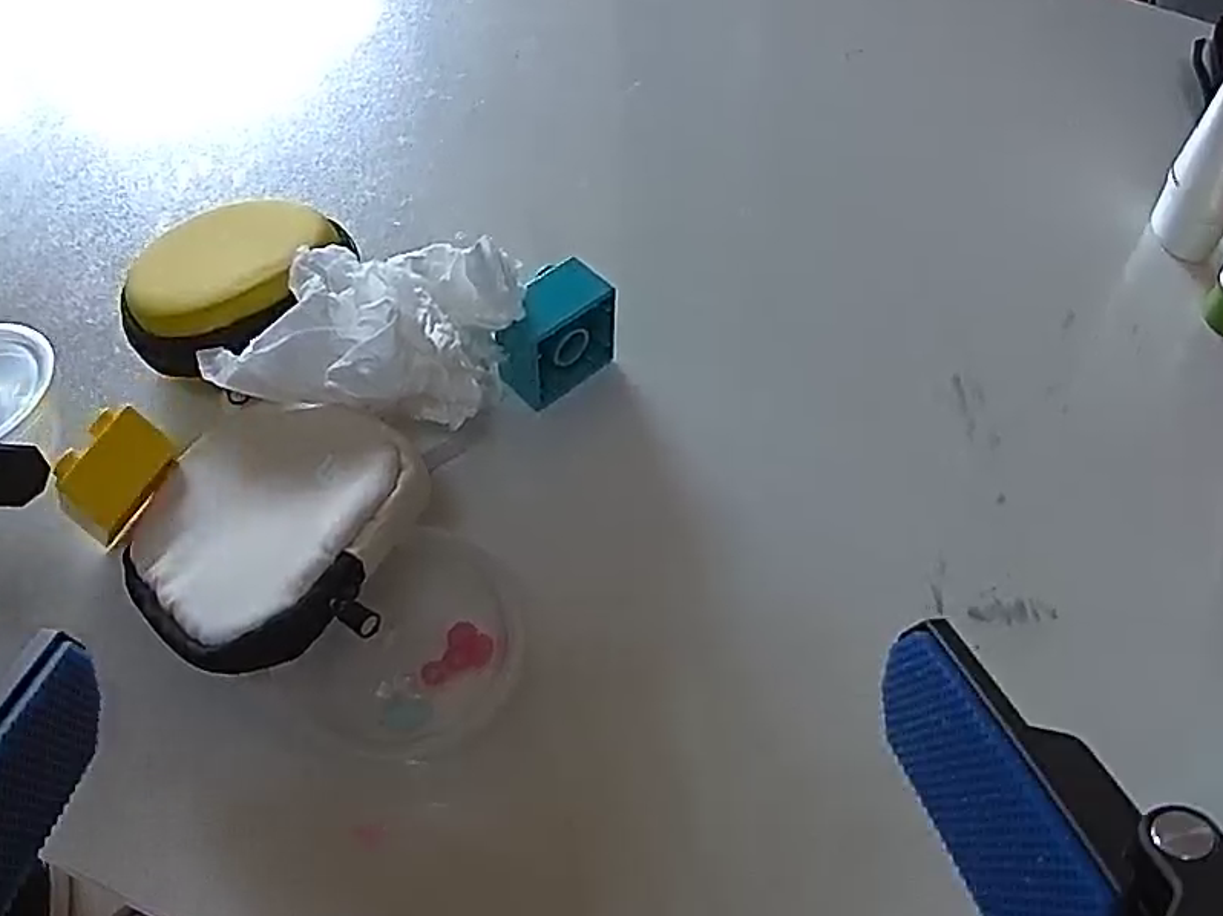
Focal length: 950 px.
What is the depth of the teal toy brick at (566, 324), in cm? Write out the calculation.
True size: about 4.2 cm
Edge pixels: (507, 384), (608, 283)
Size in the image = sqrt((608 - 507)^2 + (384 - 283)^2) = 143 px
Distance = focal length * true size / size in the image = 950 * 4.2 / 143 = 27.9 cm
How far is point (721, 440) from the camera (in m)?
0.270
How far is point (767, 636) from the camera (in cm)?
23.0
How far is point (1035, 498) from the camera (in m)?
0.245
